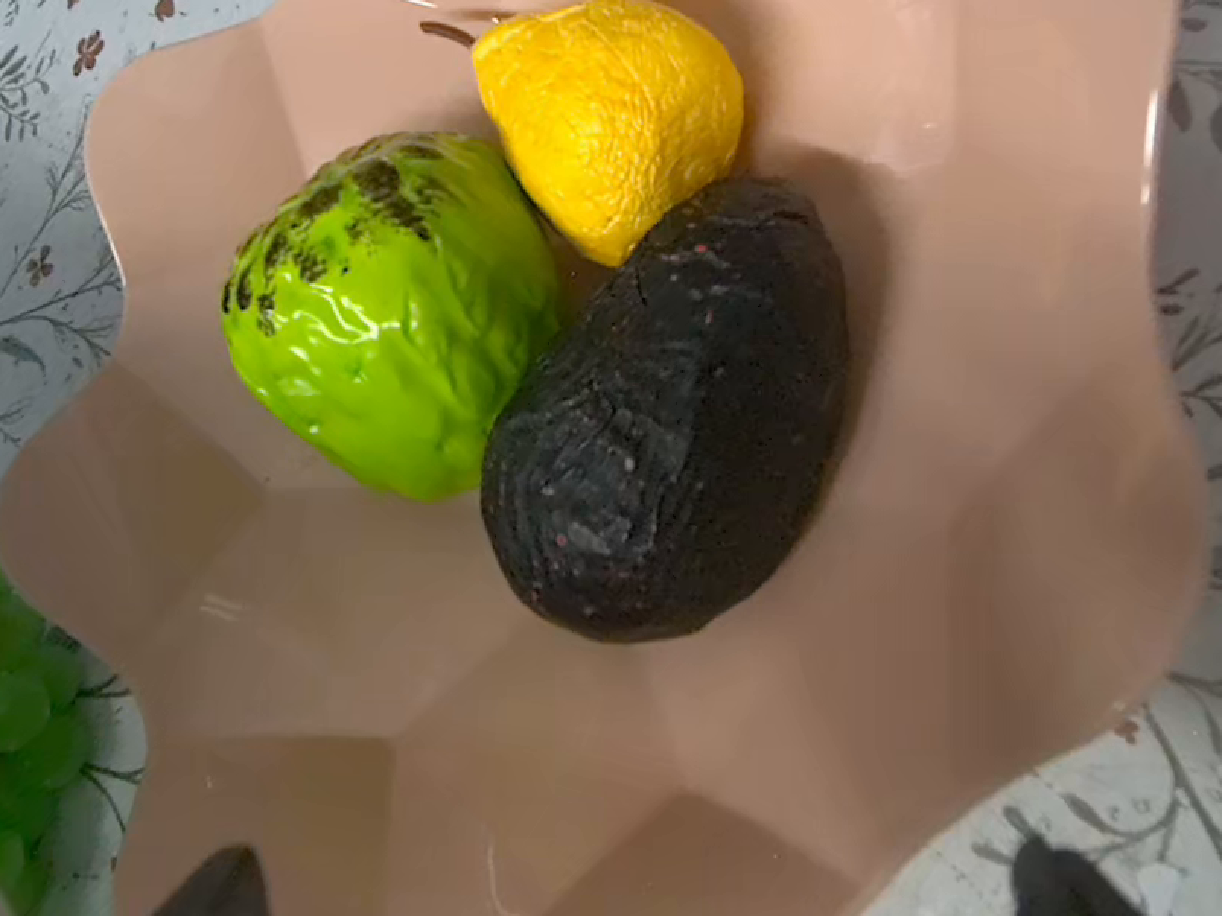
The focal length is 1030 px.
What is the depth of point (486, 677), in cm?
22.3
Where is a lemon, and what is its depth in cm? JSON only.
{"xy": [615, 124], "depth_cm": 20.0}
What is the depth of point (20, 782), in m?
0.274
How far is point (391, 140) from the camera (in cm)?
20.9
